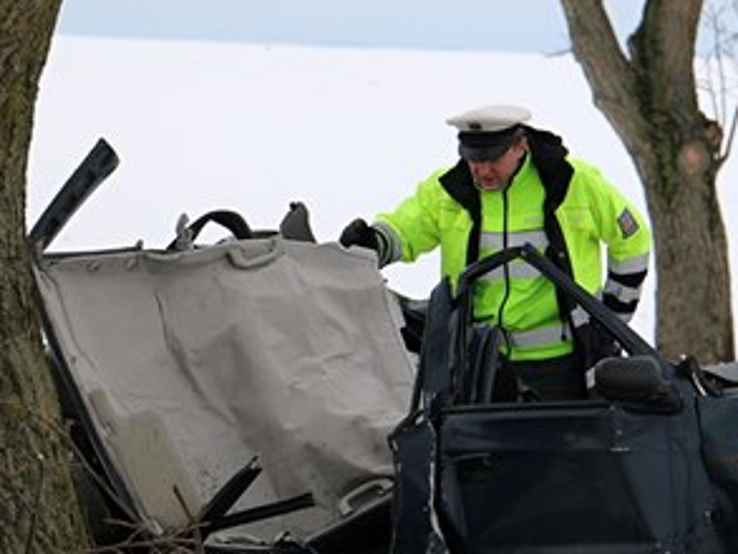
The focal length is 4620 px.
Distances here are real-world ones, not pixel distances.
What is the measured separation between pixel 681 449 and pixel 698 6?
1478cm

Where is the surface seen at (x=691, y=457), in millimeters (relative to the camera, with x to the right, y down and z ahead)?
(999, 558, 14286)

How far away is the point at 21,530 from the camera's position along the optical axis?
13.8m

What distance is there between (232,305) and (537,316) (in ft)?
3.63

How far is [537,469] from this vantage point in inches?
573

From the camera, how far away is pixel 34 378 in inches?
551

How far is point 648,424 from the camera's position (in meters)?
14.4

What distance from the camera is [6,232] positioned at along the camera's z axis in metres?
13.9

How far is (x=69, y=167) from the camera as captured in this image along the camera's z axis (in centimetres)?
7952

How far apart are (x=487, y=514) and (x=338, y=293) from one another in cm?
246

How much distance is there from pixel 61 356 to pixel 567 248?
7.16 feet

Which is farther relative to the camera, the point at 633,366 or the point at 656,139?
the point at 656,139

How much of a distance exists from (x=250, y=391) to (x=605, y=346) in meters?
1.26

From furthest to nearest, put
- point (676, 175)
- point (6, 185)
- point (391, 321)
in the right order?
point (676, 175) > point (391, 321) > point (6, 185)

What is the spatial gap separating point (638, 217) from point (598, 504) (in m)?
2.80

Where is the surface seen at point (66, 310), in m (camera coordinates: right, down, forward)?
(-1.02, 0.12, 15.68)

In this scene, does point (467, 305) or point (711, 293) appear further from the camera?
point (711, 293)

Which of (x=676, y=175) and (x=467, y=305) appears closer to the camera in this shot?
(x=467, y=305)

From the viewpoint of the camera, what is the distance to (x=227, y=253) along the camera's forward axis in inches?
653

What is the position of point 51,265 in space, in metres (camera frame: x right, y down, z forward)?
(-1.09, -0.04, 15.85)

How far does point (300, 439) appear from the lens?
16048 mm

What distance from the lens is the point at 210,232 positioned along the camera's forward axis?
2728 inches

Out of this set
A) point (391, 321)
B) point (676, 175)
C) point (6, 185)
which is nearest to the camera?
point (6, 185)
